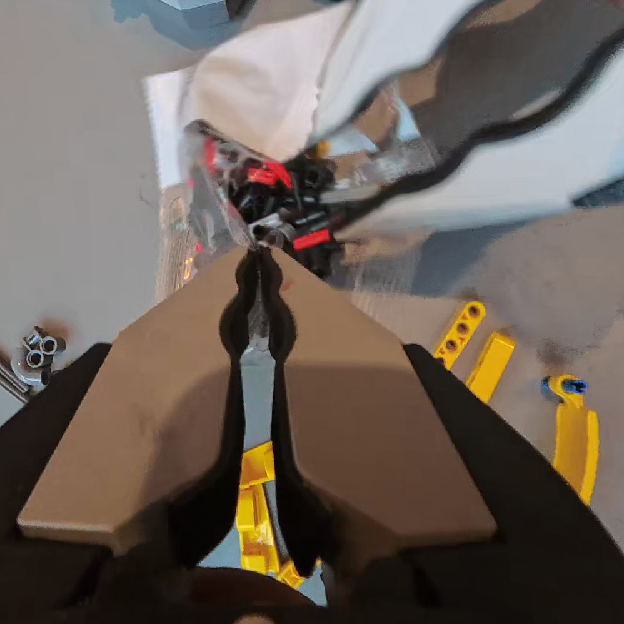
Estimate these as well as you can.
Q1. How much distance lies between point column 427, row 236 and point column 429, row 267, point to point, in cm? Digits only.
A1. 1.3

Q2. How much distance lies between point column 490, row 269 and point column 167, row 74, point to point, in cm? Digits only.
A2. 15.6

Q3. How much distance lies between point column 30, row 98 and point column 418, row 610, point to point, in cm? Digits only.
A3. 25.2

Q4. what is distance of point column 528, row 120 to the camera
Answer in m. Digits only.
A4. 0.127

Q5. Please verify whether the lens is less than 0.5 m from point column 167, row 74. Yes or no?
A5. Yes

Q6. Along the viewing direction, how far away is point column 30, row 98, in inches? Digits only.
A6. 8.5

